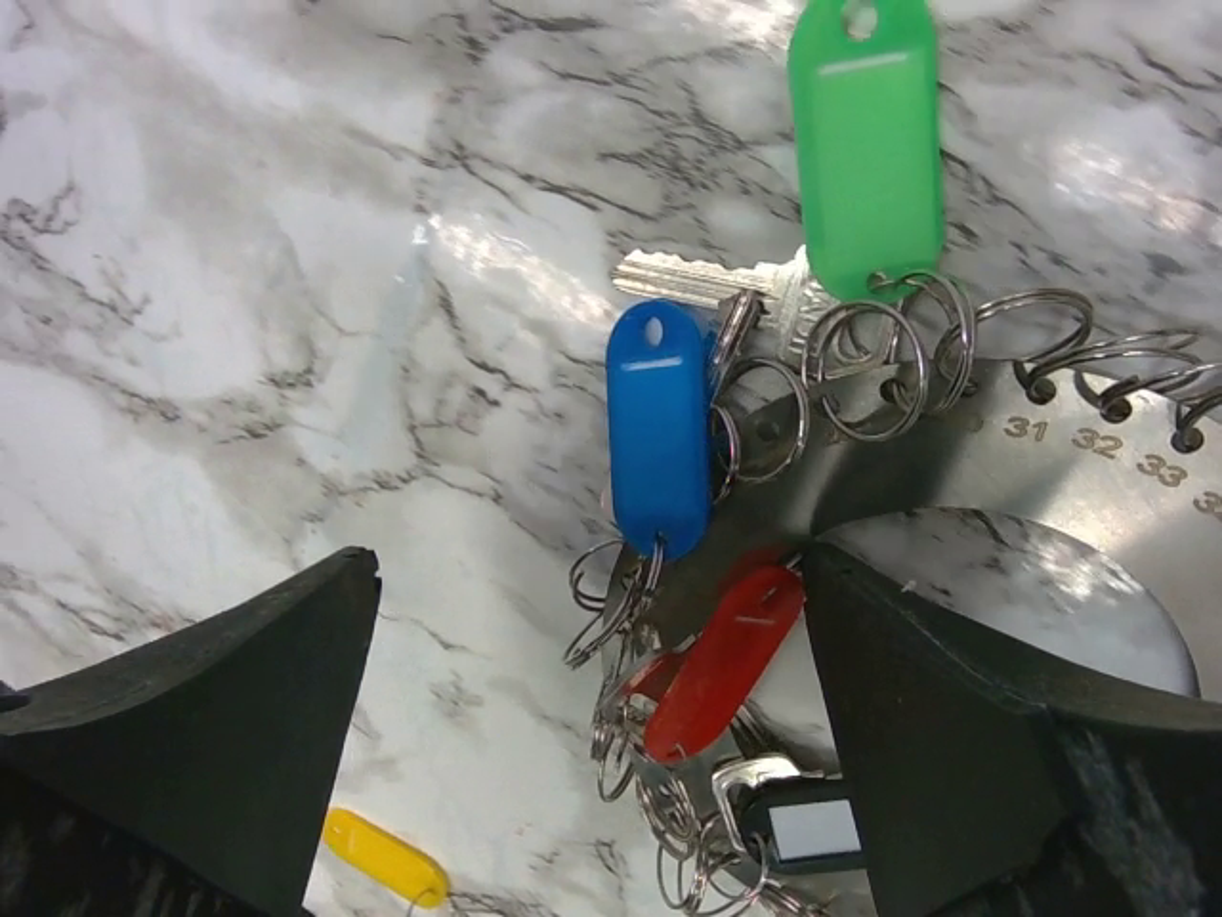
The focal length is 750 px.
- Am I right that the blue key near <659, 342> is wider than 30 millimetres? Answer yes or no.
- No.
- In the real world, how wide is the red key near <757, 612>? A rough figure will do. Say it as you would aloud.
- Fifteen millimetres.
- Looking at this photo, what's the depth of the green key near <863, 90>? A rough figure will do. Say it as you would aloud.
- One hundred fourteen millimetres.
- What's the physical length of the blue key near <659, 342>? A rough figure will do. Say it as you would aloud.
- Forty-three millimetres.
